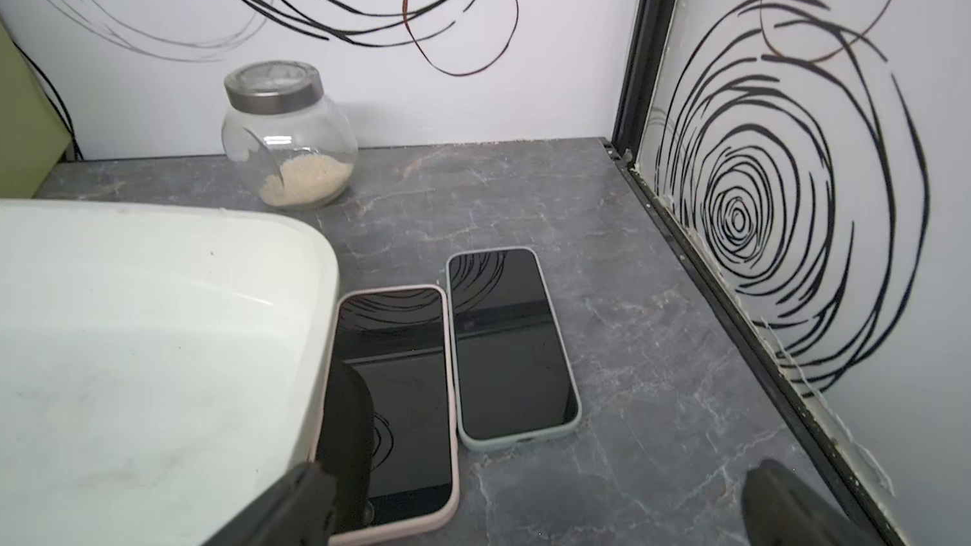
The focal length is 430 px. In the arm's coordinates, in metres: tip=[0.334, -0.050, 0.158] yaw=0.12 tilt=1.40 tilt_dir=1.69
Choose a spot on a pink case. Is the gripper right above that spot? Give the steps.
Pink case: at (429, 522)
Where the gripper would land: below the image
Offset right in the image ~ -0.049 m
Offset up in the image ~ 0.044 m
Image right, in the arm's axes = (cos(yaw), sin(yaw)) = (cos(0.12), sin(0.12)) = (0.993, 0.120)
Image up, in the arm's axes = (-sin(yaw), cos(yaw)) = (-0.120, 0.993)
Move = offset right * image right + offset up * image up = -0.049 * (0.993, 0.120) + 0.044 * (-0.120, 0.993) = (-0.054, 0.038) m
New position = tip + move = (0.334, -0.050) + (-0.054, 0.038) = (0.280, -0.012) m
Distance to move = sqrt((-0.054)**2 + 0.038**2) = 0.066 m
Lined up (within 0.02 m)? 0.066 >= 0.02, so no
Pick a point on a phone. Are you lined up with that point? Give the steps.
Phone: at (519, 402)
Where the gripper would land: below the image
Offset right in the image ~ -0.008 m
Offset up in the image ~ 0.108 m
Image right, in the arm's axes = (cos(yaw), sin(yaw)) = (cos(0.12), sin(0.12)) = (0.993, 0.120)
Image up, in the arm's axes = (-sin(yaw), cos(yaw)) = (-0.120, 0.993)
Move = offset right * image right + offset up * image up = -0.008 * (0.993, 0.120) + 0.108 * (-0.120, 0.993) = (-0.021, 0.106) m
New position = tip + move = (0.334, -0.050) + (-0.021, 0.106) = (0.313, 0.056) m
Distance to move = sqrt((-0.021)**2 + 0.106**2) = 0.108 m
Lined up (within 0.02 m)? 0.108 >= 0.02, so no
